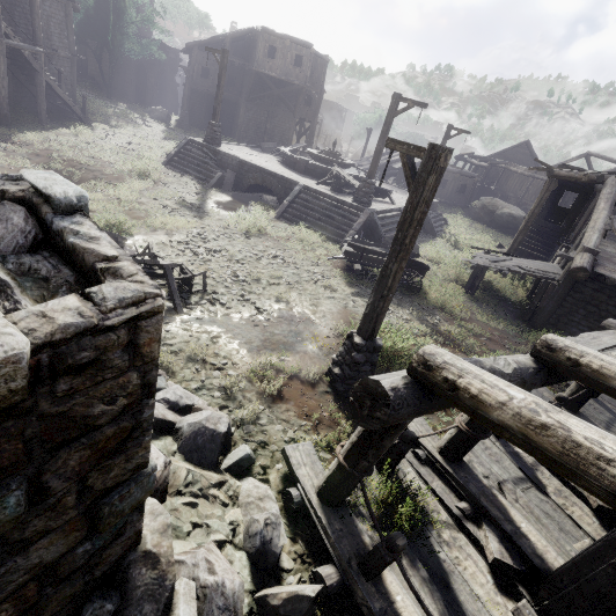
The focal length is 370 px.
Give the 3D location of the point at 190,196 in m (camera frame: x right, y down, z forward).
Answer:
(-5.24, -5.04, 16.43)

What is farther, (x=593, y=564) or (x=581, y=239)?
(x=581, y=239)

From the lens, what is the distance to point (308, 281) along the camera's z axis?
11.8 m

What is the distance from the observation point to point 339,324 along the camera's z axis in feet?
32.0

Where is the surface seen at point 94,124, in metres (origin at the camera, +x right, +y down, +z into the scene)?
(-14.26, -12.33, 24.41)

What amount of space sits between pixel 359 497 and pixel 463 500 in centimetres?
184

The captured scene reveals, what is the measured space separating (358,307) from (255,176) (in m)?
11.1

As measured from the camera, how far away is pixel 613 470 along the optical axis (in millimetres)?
2421

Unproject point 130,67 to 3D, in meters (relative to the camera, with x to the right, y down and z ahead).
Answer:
(-19.19, -26.07, 39.15)

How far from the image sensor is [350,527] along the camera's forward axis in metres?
4.77

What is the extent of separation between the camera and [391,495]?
16.8 feet

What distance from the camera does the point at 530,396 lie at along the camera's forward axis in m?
3.00

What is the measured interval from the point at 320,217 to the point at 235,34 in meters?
24.7

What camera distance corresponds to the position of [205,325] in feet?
27.2

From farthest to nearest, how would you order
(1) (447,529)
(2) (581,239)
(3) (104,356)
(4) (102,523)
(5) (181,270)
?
(2) (581,239) → (5) (181,270) → (1) (447,529) → (4) (102,523) → (3) (104,356)

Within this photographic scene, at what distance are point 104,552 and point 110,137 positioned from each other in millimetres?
25917

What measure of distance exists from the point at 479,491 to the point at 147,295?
5.82 m

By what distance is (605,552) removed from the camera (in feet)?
13.3

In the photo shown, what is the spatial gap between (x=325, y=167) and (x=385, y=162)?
20406 mm

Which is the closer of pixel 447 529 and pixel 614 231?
pixel 447 529

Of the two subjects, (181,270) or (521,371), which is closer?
(521,371)

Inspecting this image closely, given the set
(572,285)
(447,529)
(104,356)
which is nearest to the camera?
(104,356)

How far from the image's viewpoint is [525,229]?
17.4m
